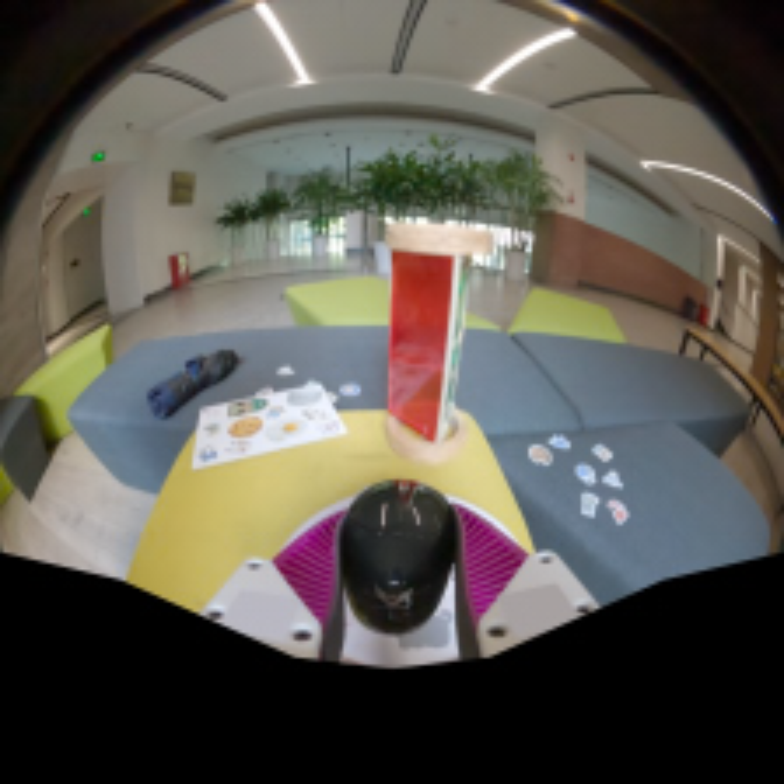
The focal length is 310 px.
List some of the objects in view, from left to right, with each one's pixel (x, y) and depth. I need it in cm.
- red fire extinguisher box: [176, 264], 380.7 cm
- dark blue folded umbrella: [204, 372], 54.5 cm
- small sticker: [208, 453], 33.9 cm
- green potted plant: [236, 215], 496.4 cm
- green potted plant: [267, 208], 501.1 cm
- green potted plant: [320, 197], 500.7 cm
- green ottoman: [362, 299], 109.7 cm
- red wooden display stand: [428, 260], 25.0 cm
- green potted plant: [523, 190], 314.9 cm
- small sticker: [540, 453], 42.0 cm
- green ottoman: [554, 313], 111.0 cm
- small sticker: [586, 474], 37.4 cm
- small sticker: [589, 502], 33.1 cm
- small sticker: [617, 509], 31.1 cm

